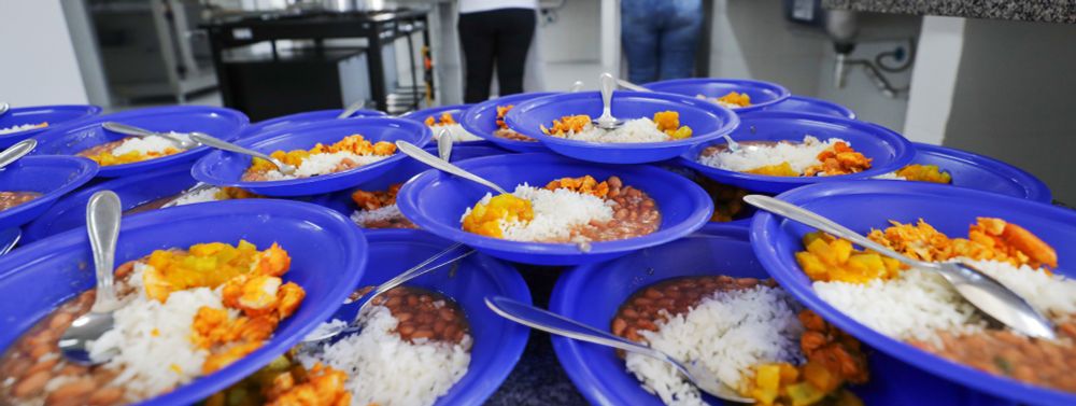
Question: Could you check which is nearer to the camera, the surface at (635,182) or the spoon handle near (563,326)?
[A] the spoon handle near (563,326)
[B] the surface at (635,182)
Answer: [A]

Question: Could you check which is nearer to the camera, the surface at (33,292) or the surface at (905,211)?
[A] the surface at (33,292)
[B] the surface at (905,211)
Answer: [A]

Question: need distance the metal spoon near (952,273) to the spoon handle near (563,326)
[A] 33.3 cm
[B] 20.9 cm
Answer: [B]

